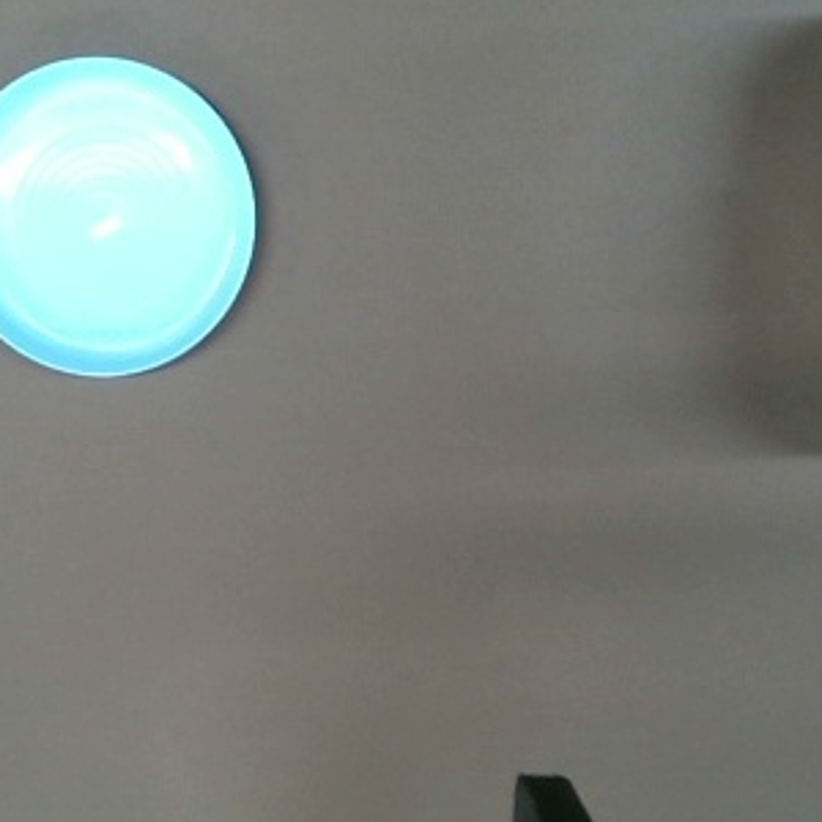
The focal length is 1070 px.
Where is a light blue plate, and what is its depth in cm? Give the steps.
Pixel: (102, 209)
Endpoints: (98, 58), (98, 376)
Size in pixels = 376 − 58 = 318 px
Actual size ≈ 18.4 cm
Distance from the camera = focal length × actual size / size in pixels = 1070 × 18.4 / 318 = 61.9 cm
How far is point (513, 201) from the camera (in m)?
0.628
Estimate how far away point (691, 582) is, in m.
0.666
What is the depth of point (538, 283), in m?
0.636
